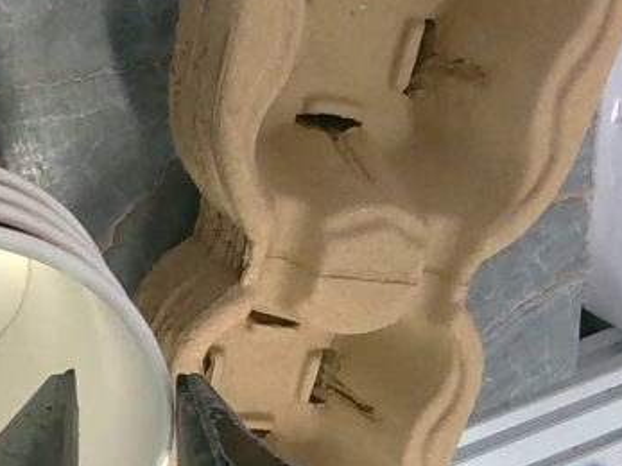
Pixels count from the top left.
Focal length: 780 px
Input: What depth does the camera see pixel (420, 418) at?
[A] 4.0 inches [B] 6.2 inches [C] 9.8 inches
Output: C
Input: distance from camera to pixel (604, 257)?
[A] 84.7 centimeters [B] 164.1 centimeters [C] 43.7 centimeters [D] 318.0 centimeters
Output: C
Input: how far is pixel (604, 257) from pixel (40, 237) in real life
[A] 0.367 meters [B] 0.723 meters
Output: A
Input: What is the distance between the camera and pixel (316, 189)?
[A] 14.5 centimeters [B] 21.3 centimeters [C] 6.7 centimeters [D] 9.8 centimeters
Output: B
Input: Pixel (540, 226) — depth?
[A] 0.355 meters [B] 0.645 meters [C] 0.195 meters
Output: A
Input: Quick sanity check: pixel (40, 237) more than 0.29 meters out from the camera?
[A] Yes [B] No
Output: B
